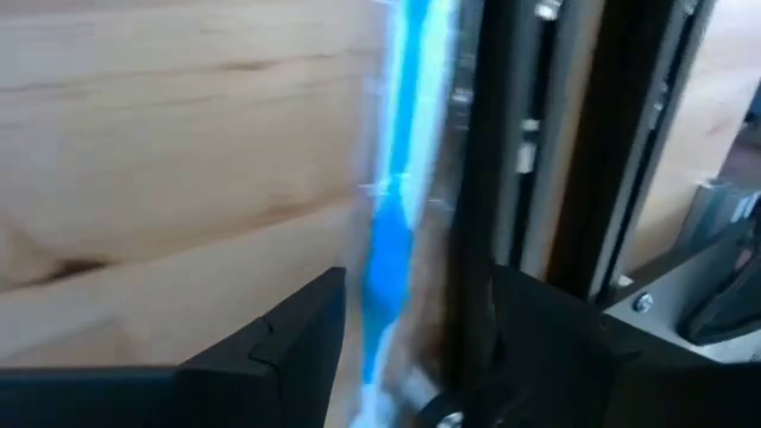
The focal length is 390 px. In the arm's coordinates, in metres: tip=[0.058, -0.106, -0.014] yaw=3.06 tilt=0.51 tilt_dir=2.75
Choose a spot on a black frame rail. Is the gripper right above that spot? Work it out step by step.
Black frame rail: at (522, 142)
Where the gripper would land: (424, 277)
Offset right in the picture ≈ 0.018 m
Offset up in the picture ≈ 0.041 m
Picture right, in the arm's axes = (cos(yaw), sin(yaw)) = (cos(3.06), sin(3.06)) = (-0.997, 0.082)
Picture up, in the arm's axes = (-sin(yaw), cos(yaw)) = (-0.082, -0.997)
Move = offset right · picture right + offset up · picture up = 0.018 · (-0.997, 0.082) + 0.041 · (-0.082, -0.997) = (-0.021, -0.039) m
Target = tip + move = (0.058, -0.106) + (-0.021, -0.039) = (0.037, -0.145) m
Distance to move = √((-0.021)² + (-0.039)²) = 0.044 m
Lined up (within 0.02 m)? 0.044 ≥ 0.02, so no
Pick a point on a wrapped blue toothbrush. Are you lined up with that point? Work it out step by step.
Wrapped blue toothbrush: at (398, 178)
Where the gripper would land: (424, 277)
Offset right in the picture ≈ -0.009 m
Offset up in the picture ≈ 0.031 m
Picture right, in the arm's axes = (cos(yaw), sin(yaw)) = (cos(3.06), sin(3.06)) = (-0.997, 0.082)
Picture up, in the arm's axes = (-sin(yaw), cos(yaw)) = (-0.082, -0.997)
Move = offset right · picture right + offset up · picture up = -0.009 · (-0.997, 0.082) + 0.031 · (-0.082, -0.997) = (0.006, -0.032) m
Target = tip + move = (0.058, -0.106) + (0.006, -0.032) = (0.064, -0.138) m
Distance to move = √(0.006² + (-0.032)²) = 0.033 m
Lined up (within 0.02 m)? 0.033 ≥ 0.02, so no
